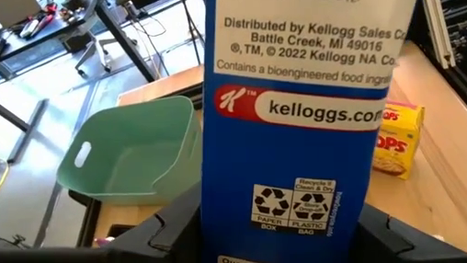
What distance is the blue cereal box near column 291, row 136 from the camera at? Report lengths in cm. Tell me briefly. Roughly 6 centimetres.
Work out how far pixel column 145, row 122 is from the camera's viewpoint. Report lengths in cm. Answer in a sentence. Pixel column 145, row 122 sits about 64 centimetres away.
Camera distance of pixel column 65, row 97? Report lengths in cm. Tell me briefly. Approximately 297 centimetres.
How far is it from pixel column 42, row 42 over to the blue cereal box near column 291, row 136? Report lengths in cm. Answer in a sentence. That's roughly 211 centimetres.
